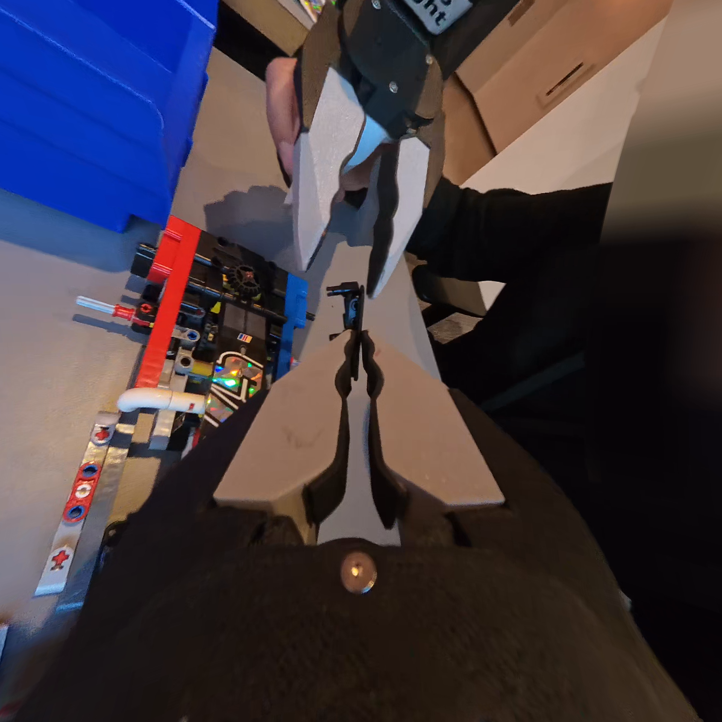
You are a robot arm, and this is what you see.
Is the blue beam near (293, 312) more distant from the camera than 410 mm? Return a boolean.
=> false
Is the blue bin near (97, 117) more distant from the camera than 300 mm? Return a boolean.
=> false
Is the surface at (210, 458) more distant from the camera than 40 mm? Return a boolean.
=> true
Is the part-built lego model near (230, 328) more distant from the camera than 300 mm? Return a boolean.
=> false
